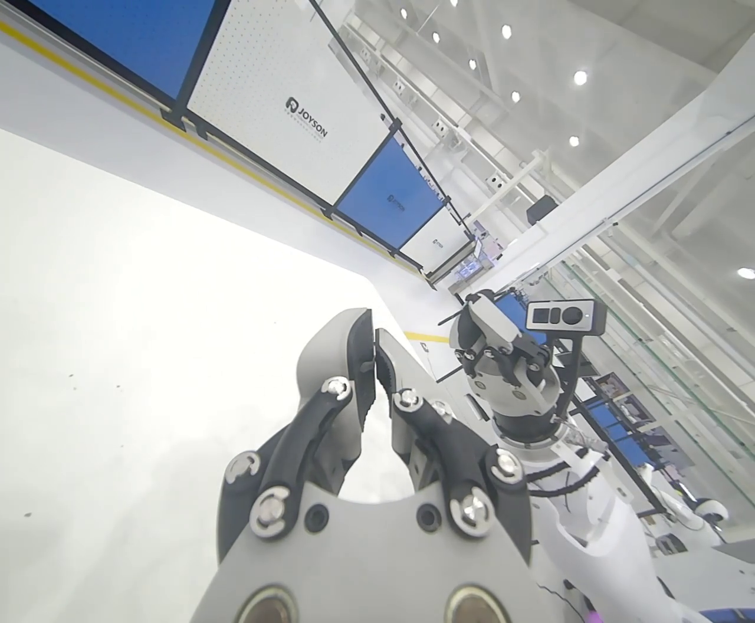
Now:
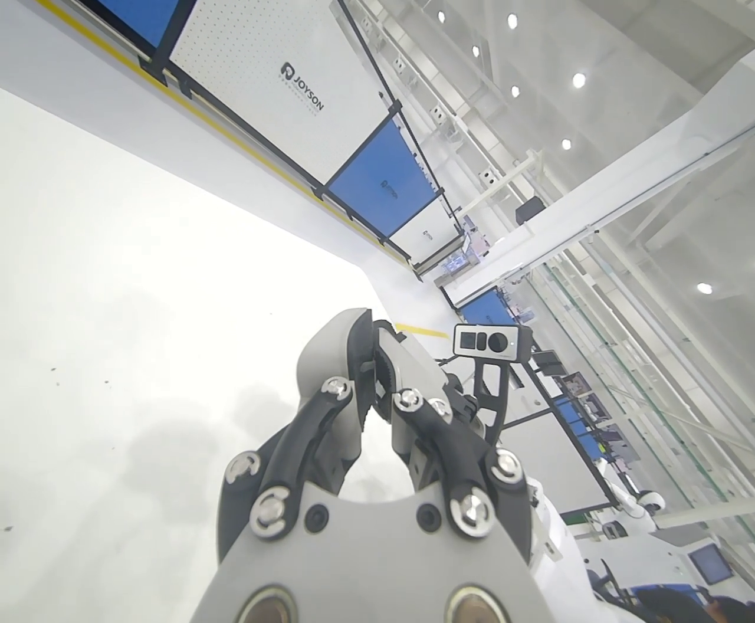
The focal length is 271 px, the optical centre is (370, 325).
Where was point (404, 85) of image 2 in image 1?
[405, 104]
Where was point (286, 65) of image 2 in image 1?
[291, 99]
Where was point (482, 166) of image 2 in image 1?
[488, 172]
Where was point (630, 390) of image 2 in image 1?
[674, 389]
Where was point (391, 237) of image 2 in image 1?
[402, 249]
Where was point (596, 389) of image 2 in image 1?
[635, 389]
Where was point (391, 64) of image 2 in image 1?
[391, 86]
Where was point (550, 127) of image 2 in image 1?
[556, 126]
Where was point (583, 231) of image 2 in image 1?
[600, 225]
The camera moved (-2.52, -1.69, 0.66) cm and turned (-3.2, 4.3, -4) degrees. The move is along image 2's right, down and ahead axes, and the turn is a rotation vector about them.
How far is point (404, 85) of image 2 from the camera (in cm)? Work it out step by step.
Match in image 1: (405, 104)
Lens distortion: small
With the camera's turn undone = (405, 104) rotated by (3.2, -4.3, 4) degrees = (402, 82)
Shift in y = 82 - 85 = -3 px, too small to triangulate
Depth by eye ≈ 425.1 cm
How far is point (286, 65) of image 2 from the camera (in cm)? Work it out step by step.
Match in image 1: (291, 99)
Lens distortion: too large to triangulate
Depth by eye ≈ 143.5 cm
